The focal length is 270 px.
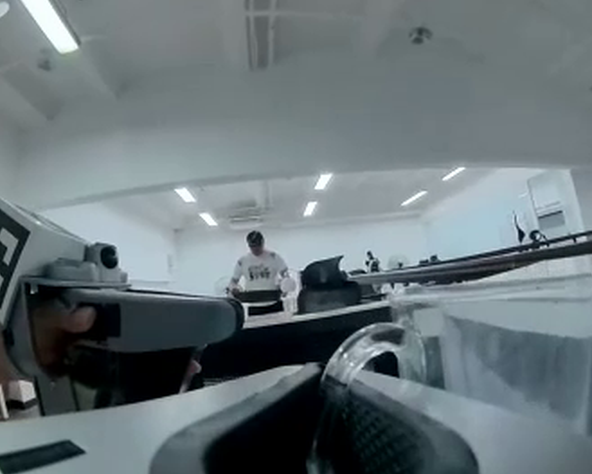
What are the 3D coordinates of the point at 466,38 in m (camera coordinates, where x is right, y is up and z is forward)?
(2.049, 2.467, 2.489)

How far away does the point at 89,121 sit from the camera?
8.414 feet

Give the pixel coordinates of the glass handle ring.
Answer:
(364, 373)

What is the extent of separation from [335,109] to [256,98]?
2.810 feet

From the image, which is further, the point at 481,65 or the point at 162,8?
the point at 481,65

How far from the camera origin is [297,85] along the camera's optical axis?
2732mm

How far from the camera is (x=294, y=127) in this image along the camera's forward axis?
271.2 cm

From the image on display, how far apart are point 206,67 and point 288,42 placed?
948mm

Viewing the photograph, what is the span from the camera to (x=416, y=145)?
2.832m

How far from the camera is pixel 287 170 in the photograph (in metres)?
2.689

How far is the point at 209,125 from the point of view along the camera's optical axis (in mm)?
2650

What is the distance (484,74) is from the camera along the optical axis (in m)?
2.886

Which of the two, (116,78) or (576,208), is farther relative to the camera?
(576,208)

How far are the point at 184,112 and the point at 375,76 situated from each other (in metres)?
2.168

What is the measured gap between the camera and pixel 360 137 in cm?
277.0

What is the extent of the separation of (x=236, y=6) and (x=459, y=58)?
9.518ft

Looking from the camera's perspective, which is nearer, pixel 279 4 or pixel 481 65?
pixel 279 4

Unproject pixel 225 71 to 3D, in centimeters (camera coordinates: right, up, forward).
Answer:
(-80.6, 179.9, 269.3)
